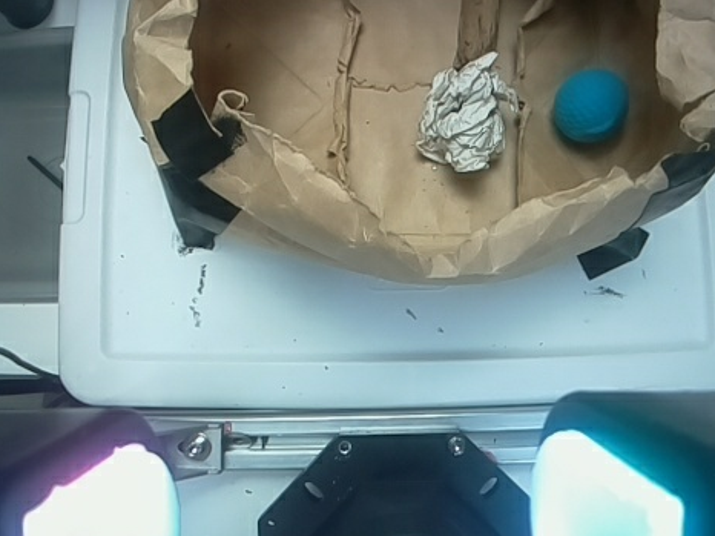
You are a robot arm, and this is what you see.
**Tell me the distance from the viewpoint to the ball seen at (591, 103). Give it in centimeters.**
Maybe 27.3 cm.

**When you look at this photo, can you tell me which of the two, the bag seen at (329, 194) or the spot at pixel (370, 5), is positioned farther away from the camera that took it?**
It's the spot at pixel (370, 5).

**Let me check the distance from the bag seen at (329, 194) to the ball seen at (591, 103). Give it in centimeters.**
Roughly 17.8 cm.

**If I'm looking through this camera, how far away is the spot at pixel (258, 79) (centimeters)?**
30.0 cm from the camera.

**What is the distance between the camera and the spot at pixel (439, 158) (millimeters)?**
Looks like 294 mm.

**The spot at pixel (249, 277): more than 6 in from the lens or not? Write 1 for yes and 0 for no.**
1

